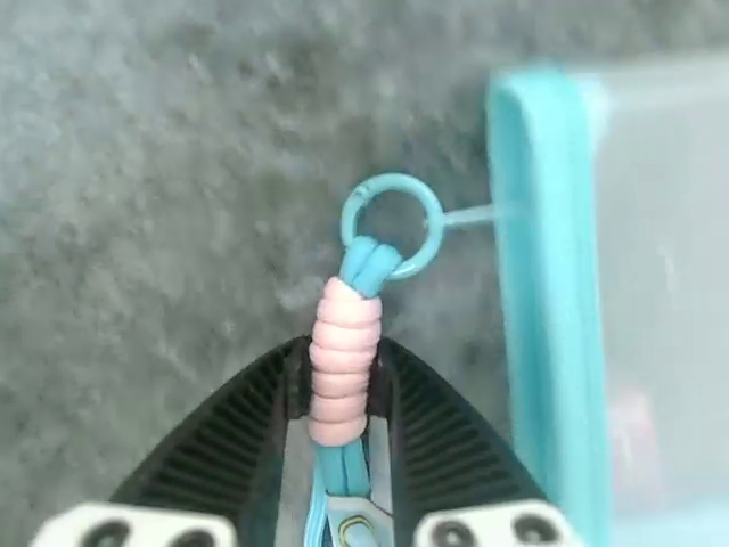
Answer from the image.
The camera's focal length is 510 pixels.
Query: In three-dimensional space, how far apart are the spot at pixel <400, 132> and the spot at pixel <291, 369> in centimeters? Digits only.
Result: 6.0
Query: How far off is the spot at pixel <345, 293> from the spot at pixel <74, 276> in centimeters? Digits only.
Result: 6.7
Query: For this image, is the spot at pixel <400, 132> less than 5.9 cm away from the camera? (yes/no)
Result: no
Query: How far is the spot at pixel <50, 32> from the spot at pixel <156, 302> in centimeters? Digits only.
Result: 6.4
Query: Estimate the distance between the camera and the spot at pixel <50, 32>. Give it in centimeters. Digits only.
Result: 10.9
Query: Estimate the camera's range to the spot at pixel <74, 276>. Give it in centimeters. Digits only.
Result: 12.6
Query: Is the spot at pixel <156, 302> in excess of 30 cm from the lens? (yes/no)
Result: no
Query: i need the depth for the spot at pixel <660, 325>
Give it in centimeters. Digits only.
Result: 13.8
